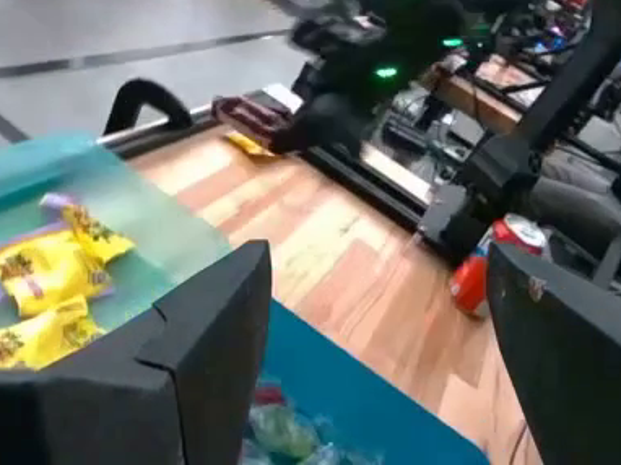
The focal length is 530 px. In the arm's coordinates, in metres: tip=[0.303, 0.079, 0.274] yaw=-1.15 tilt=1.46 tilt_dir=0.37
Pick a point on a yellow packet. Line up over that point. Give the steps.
Yellow packet: pixel (49, 335)
Going straight down, the gripper lands: below the image
Error right in the image ~ -0.101 m
Error up in the image ~ 0.175 m
Image right, in the arm's axes = (cos(yaw), sin(yaw)) = (cos(-1.15), sin(-1.15)) = (0.408, -0.913)
Image up, in the arm's axes = (-sin(yaw), cos(yaw)) = (0.913, 0.408)
Move = error right * image right + error up * image up = -0.101 * (0.408, -0.913) + 0.175 * (0.913, 0.408) = (0.119, 0.164) m
Goal = tip + move = (0.303, 0.079) + (0.119, 0.164) = (0.422, 0.243) m
Distance to move = sqrt(0.119**2 + 0.164**2) = 0.203 m
Lined up before moving (within 0.02 m)? 0.203 >= 0.02, so no
